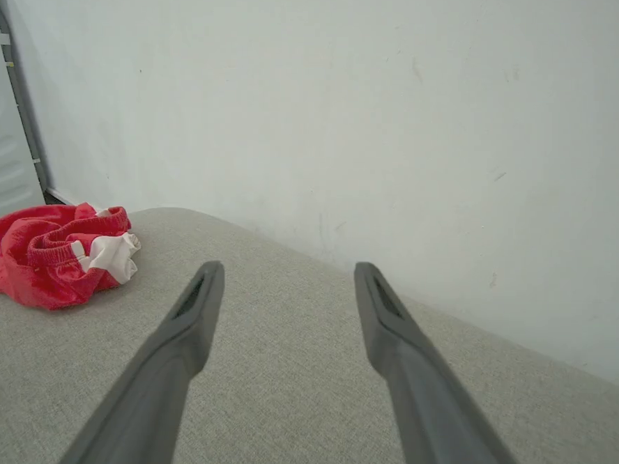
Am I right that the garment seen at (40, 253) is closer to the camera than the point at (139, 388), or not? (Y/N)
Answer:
N.
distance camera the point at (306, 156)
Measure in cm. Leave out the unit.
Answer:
56.5
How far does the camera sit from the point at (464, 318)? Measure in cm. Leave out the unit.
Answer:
47.3
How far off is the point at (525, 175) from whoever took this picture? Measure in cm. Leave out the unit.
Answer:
38.2
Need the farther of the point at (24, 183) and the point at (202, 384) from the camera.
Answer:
point at (24, 183)
